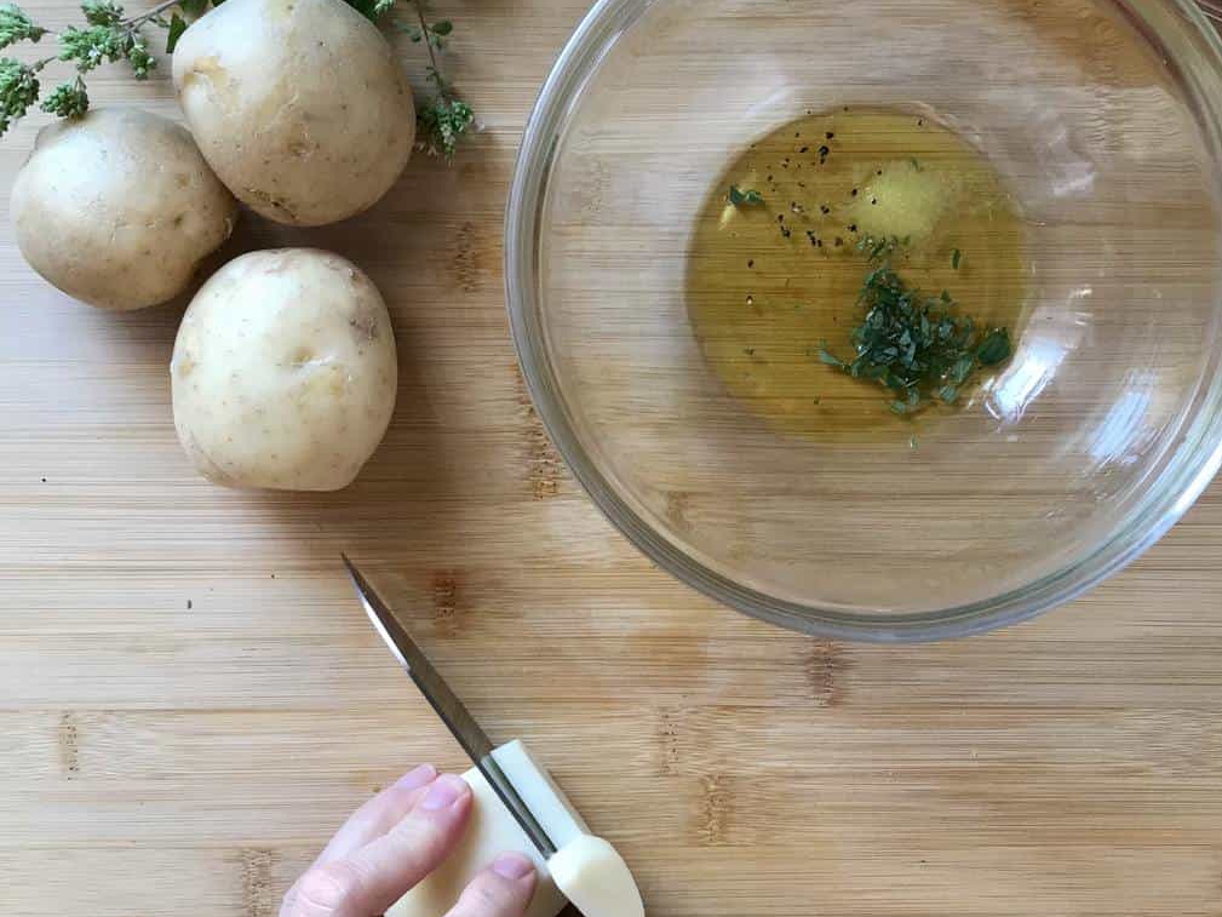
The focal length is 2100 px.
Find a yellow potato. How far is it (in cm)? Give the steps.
Location: (282, 372)
Endpoints: (252, 488), (316, 252)
Span in pixels = sqrt((316 - 252)^2 + (488 - 252)^2) = 245 px
Physical span ≈ 7.5 cm
Depth = focal length * physical span / span in pixels = 2100 * 7.5 / 245 = 64.3 cm
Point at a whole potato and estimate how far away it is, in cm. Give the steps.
Location: (294, 102)
Endpoints: (208, 12), (380, 194)
Span in pixels = sqrt((380 - 208)^2 + (194 - 12)^2) = 250 px
Physical span ≈ 7.5 cm
Depth = focal length * physical span / span in pixels = 2100 * 7.5 / 250 = 63.0 cm
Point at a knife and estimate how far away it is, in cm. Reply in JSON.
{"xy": [481, 752], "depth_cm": 65.8}
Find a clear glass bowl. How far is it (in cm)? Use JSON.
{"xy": [1072, 167], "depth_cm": 68.3}
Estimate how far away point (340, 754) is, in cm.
68.7
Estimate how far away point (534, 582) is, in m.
0.68
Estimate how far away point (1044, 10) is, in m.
0.67
